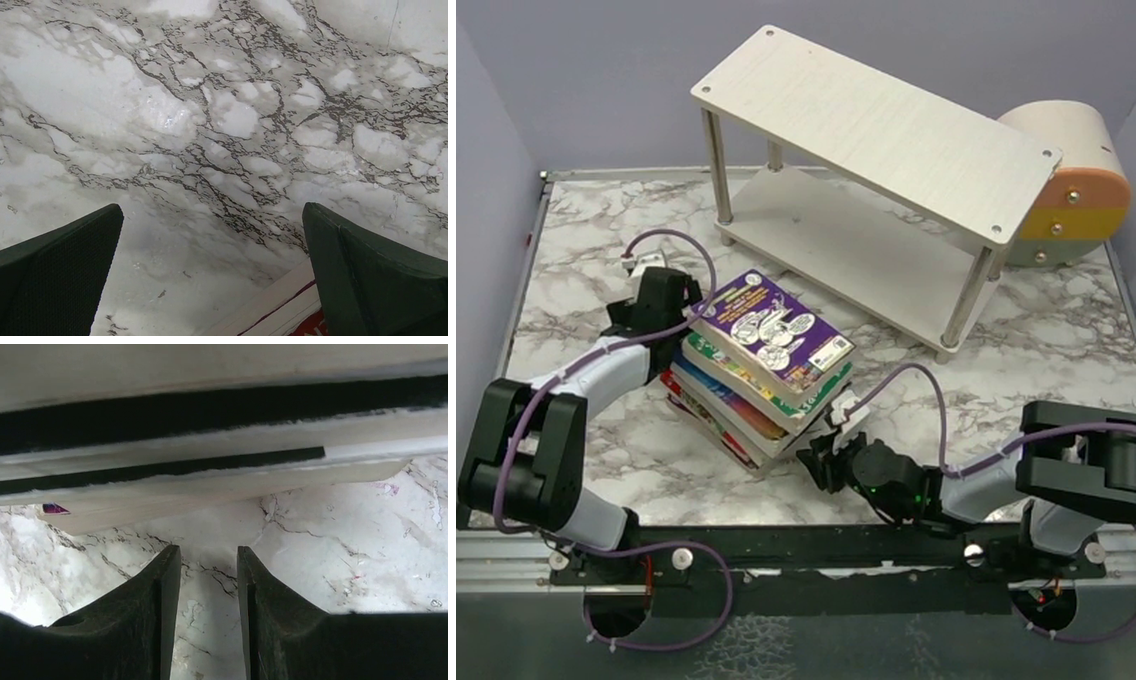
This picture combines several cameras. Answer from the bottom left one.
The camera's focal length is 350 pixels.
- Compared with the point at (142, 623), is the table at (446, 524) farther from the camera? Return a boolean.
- true
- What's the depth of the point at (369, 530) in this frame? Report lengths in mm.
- 164 mm
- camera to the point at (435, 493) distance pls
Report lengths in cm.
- 16.4 cm
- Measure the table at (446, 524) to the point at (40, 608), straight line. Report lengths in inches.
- 7.9 in
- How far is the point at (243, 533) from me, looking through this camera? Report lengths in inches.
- 6.9 in
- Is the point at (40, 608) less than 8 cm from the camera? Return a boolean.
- false
